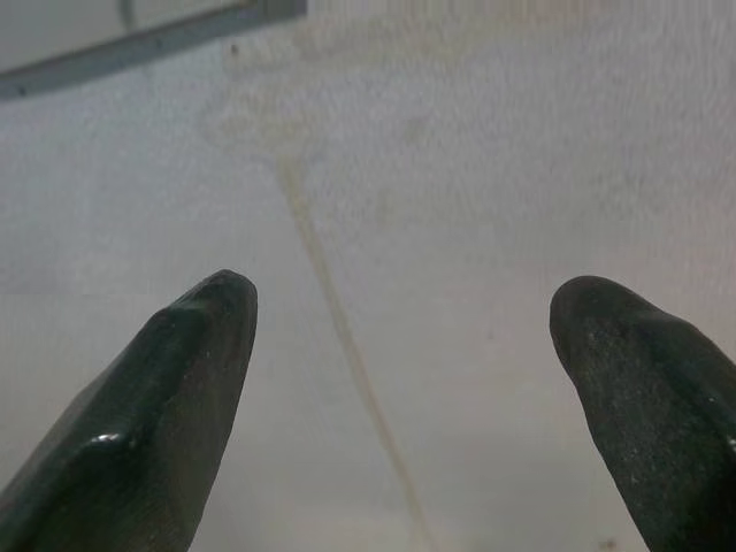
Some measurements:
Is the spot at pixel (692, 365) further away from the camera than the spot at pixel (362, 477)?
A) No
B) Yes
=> A
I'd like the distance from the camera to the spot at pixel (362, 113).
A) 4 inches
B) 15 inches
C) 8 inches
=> C
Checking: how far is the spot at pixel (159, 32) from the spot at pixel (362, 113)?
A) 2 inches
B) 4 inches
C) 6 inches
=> B
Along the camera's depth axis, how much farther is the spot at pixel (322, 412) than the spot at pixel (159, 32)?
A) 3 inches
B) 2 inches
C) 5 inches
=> C
